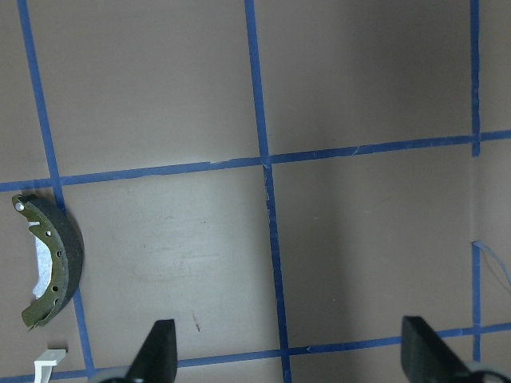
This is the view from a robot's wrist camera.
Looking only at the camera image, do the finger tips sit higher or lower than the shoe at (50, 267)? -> lower
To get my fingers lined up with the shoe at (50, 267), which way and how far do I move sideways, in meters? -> 0.252 left
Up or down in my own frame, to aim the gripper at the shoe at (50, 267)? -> down
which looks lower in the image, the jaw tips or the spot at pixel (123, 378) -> the spot at pixel (123, 378)
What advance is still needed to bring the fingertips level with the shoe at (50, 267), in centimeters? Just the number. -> 25.8
